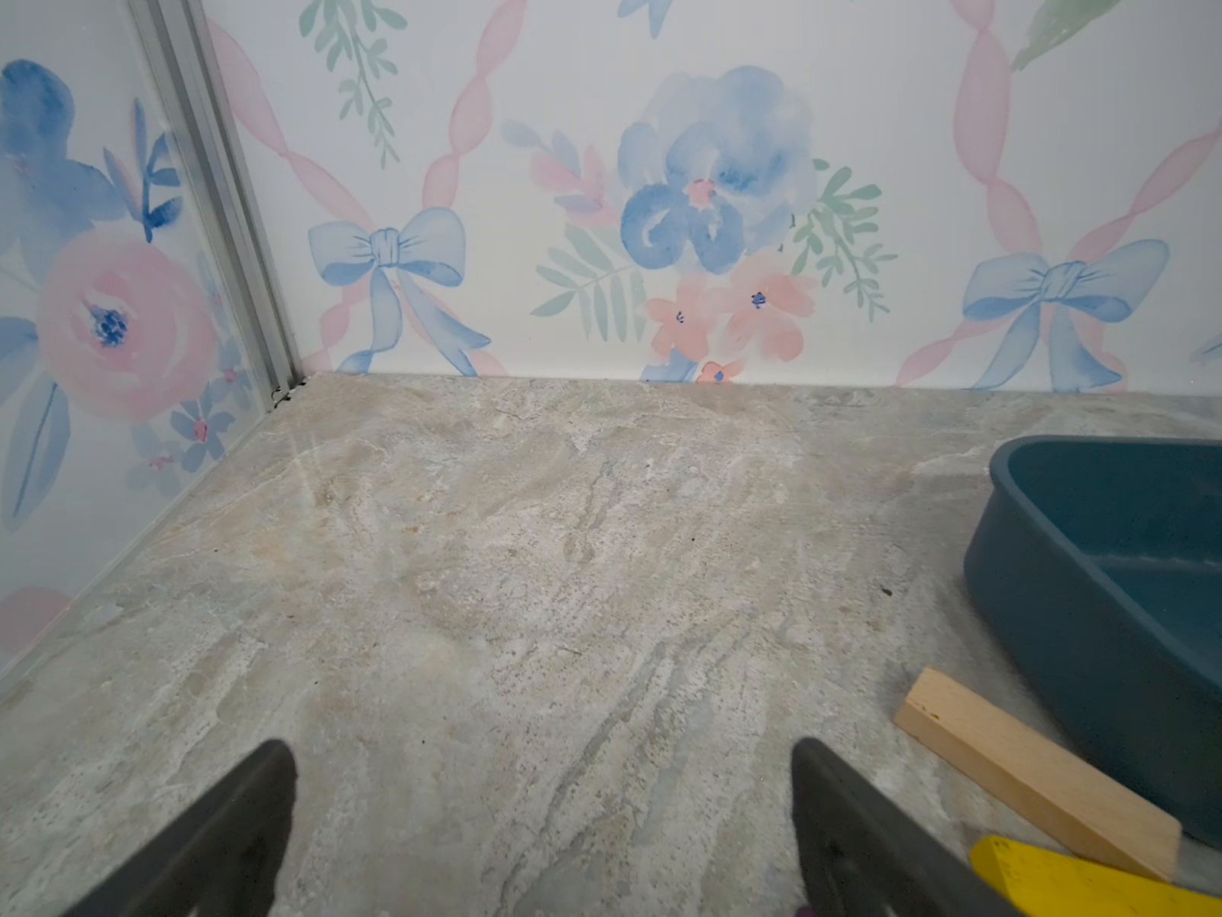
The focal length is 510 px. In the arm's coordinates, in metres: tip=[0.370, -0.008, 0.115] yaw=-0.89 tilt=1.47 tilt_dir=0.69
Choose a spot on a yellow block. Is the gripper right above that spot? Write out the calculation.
Yellow block: pixel (1052, 883)
Spot straight below the gripper: below the image
Gap right in the image ≈ 0.149 m
Gap up in the image ≈ 0.013 m
Image right, in the arm's axes = (cos(yaw), sin(yaw)) = (cos(-0.89), sin(-0.89)) = (0.629, -0.777)
Image up, in the arm's axes = (-sin(yaw), cos(yaw)) = (0.777, 0.629)
Move = gap right * image right + gap up * image up = 0.149 * (0.629, -0.777) + 0.013 * (0.777, 0.629) = (0.104, -0.108) m
Target = tip + move = (0.370, -0.008) + (0.104, -0.108) = (0.474, -0.116) m
Distance to move = sqrt(0.104^2 + (-0.108)^2) = 0.150 m
Lined up (within 0.02 m)? 0.150 >= 0.02, so no
